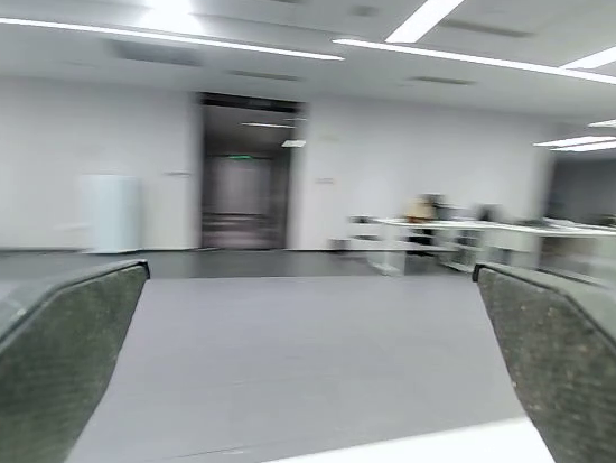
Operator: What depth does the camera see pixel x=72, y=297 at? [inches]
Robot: approximately 2.6 in
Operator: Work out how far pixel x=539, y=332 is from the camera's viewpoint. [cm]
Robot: approximately 6.8 cm
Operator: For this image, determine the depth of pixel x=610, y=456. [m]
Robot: approximately 0.050 m
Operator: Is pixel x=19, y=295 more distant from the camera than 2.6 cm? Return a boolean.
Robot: true
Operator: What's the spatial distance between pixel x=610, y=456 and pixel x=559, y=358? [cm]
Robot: approximately 1.7 cm
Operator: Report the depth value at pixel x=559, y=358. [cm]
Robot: approximately 6.2 cm
